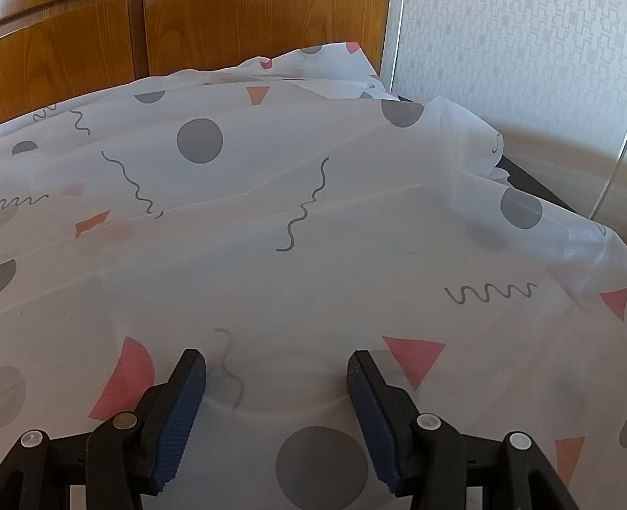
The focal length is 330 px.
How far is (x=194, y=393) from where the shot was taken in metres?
0.096

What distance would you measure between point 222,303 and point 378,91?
0.322 meters

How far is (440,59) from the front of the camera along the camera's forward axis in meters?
0.412

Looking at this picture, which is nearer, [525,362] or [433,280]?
[525,362]

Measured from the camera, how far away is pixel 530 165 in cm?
35.1

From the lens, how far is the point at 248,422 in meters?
0.103

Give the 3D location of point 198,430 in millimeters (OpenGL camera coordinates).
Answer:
(-39, -61, -97)

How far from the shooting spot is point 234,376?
116 mm

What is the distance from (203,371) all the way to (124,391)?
1.32 inches

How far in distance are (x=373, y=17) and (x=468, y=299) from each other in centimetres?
50.2

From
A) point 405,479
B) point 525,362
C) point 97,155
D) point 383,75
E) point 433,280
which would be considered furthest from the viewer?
point 383,75

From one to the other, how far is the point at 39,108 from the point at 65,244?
292 mm

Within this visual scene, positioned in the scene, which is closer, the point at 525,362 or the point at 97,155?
the point at 525,362

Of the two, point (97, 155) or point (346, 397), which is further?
point (97, 155)

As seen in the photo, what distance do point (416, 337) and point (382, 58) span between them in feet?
1.760

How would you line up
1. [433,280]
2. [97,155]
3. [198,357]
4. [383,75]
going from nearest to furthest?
[198,357], [433,280], [97,155], [383,75]

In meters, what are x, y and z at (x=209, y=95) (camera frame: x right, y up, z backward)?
(-0.093, 0.150, -0.271)

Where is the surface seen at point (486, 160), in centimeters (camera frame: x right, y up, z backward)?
(14.3, 7.7, -23.6)

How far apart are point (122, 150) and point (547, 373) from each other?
11.50 inches

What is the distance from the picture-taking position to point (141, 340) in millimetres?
120

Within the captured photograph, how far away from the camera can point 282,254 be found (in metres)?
0.167

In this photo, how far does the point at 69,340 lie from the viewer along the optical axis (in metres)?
0.112

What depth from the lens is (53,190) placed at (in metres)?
0.195
